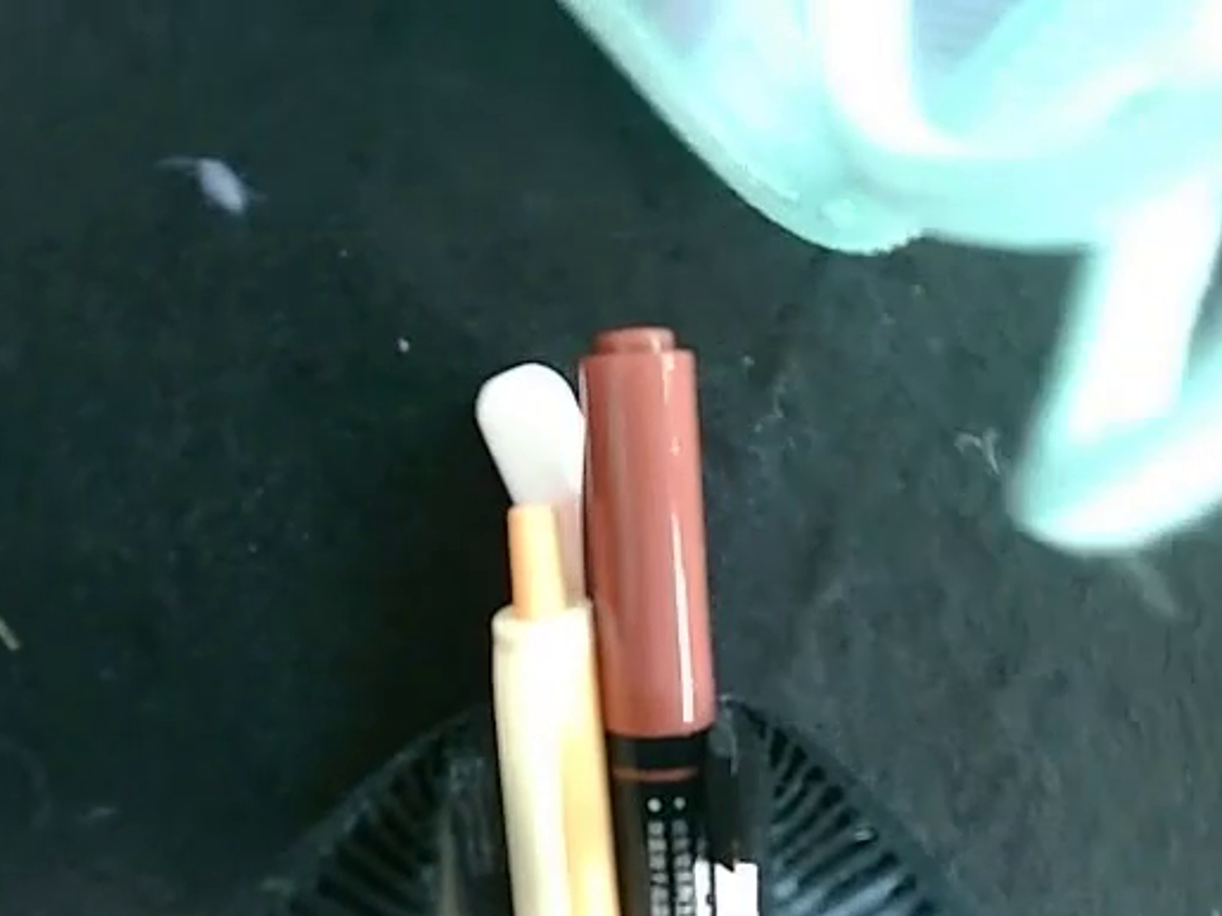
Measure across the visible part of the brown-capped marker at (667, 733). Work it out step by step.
Real span ≈ 1.0 cm
Edge pixels: (605, 737), (705, 731)
Span in pixels = √((705 - 605)² + (737 - 731)²) = 100 px
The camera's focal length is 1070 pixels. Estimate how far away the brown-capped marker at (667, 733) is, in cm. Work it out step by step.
Distance = focal length × real span / span in pixels = 1070 × 1.0 / 100 = 10.7 cm
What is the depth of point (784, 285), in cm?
17.0
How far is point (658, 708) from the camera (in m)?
0.111
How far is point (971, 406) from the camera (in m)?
0.184
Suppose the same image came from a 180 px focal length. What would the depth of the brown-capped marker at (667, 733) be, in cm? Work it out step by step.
Distance = focal length × real span / span in pixels = 180 × 1.0 / 100 = 1.8 cm
